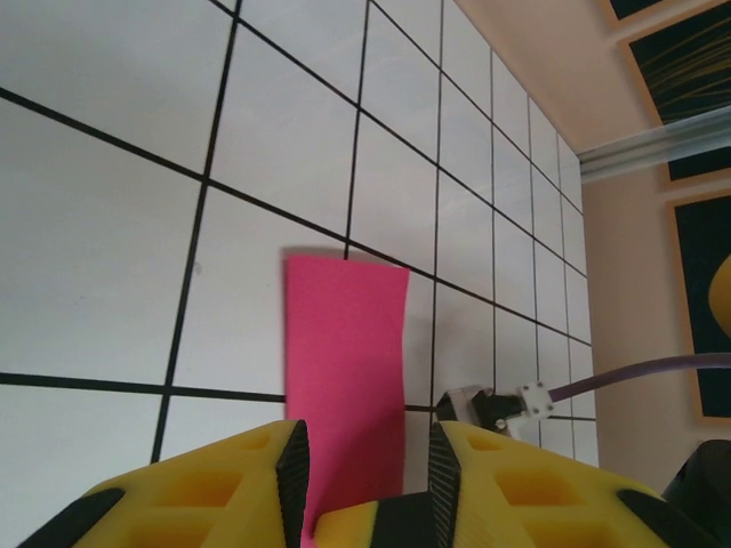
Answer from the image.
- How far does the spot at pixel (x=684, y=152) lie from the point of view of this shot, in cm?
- 68.4 centimeters
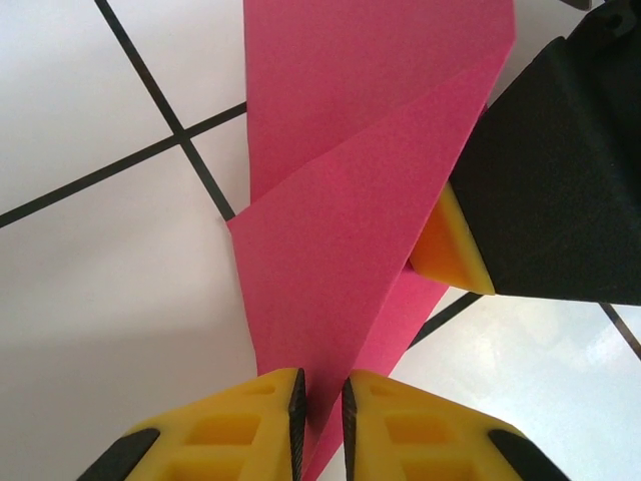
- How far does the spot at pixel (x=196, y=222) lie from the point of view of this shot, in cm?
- 13.1 centimeters
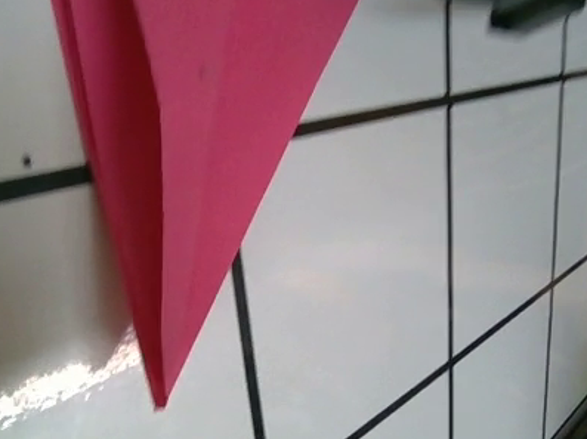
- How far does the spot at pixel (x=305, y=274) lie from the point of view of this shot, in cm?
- 16.1 centimeters
